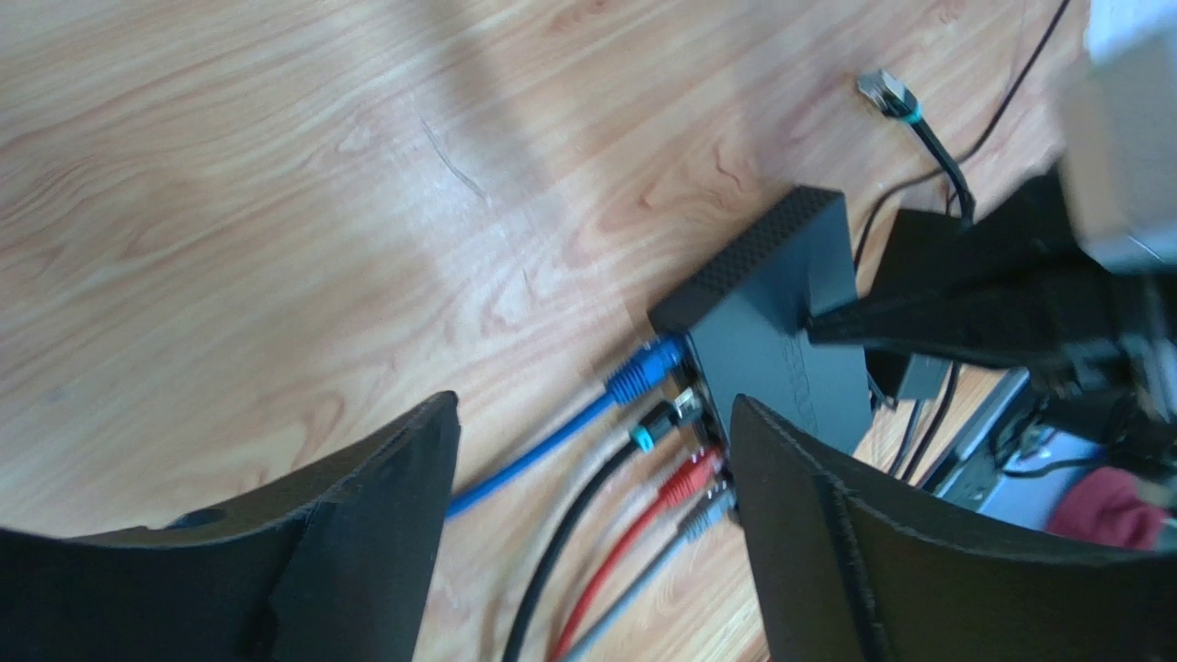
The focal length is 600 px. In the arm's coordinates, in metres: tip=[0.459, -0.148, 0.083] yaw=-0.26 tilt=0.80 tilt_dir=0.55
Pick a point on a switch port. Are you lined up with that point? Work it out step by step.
Switch port: at (695, 362)
Going straight down, the gripper lands at: (481, 340)
Gap right in the image ≈ 0.081 m
Gap up in the image ≈ -0.020 m
Image right, in the arm's axes = (cos(yaw), sin(yaw)) = (cos(-0.26), sin(-0.26)) = (0.966, -0.257)
Image up, in the arm's axes = (-sin(yaw), cos(yaw)) = (0.257, 0.966)
Move = gap right · image right + gap up · image up = 0.081 · (0.966, -0.257) + (-0.020) · (0.257, 0.966) = (0.073, -0.040) m
New position = tip + move = (0.459, -0.148) + (0.073, -0.040) = (0.532, -0.188) m
Length of the move = √(0.073² + (-0.040)²) = 0.083 m
Lined up (within 0.02 m)? 0.083 ≥ 0.02, so no
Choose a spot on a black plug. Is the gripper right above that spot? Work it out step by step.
Black plug: at (661, 426)
Going straight down, the gripper lands at: (481, 340)
Gap right in the image ≈ 0.072 m
Gap up in the image ≈ -0.048 m
Image right, in the arm's axes = (cos(yaw), sin(yaw)) = (cos(-0.26), sin(-0.26)) = (0.966, -0.257)
Image up, in the arm's axes = (-sin(yaw), cos(yaw)) = (0.257, 0.966)
Move = gap right · image right + gap up · image up = 0.072 · (0.966, -0.257) + (-0.048) · (0.257, 0.966) = (0.057, -0.065) m
New position = tip + move = (0.459, -0.148) + (0.057, -0.065) = (0.516, -0.213) m
Length of the move = √(0.057² + (-0.065)²) = 0.086 m
Lined up (within 0.02 m)? 0.086 ≥ 0.02, so no
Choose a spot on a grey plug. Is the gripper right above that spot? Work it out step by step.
Grey plug: at (715, 507)
Going straight down, the gripper lands at: (481, 340)
Gap right in the image ≈ 0.113 m
Gap up in the image ≈ -0.107 m
Image right, in the arm's axes = (cos(yaw), sin(yaw)) = (cos(-0.26), sin(-0.26)) = (0.966, -0.257)
Image up, in the arm's axes = (-sin(yaw), cos(yaw)) = (0.257, 0.966)
Move = gap right · image right + gap up · image up = 0.113 · (0.966, -0.257) + (-0.107) · (0.257, 0.966) = (0.082, -0.132) m
New position = tip + move = (0.459, -0.148) + (0.082, -0.132) = (0.541, -0.280) m
Length of the move = √(0.082² + (-0.132)²) = 0.155 m
Lined up (within 0.02 m)? 0.155 ≥ 0.02, so no
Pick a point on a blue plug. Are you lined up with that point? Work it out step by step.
Blue plug: at (645, 370)
Going straight down, the gripper lands at: (481, 340)
Gap right in the image ≈ 0.060 m
Gap up in the image ≈ -0.020 m
Image right, in the arm's axes = (cos(yaw), sin(yaw)) = (cos(-0.26), sin(-0.26)) = (0.966, -0.257)
Image up, in the arm's axes = (-sin(yaw), cos(yaw)) = (0.257, 0.966)
Move = gap right · image right + gap up · image up = 0.060 · (0.966, -0.257) + (-0.020) · (0.257, 0.966) = (0.053, -0.035) m
New position = tip + move = (0.459, -0.148) + (0.053, -0.035) = (0.512, -0.183) m
Length of the move = √(0.053² + (-0.035)²) = 0.064 m
Lined up (within 0.02 m)? 0.064 ≥ 0.02, so no
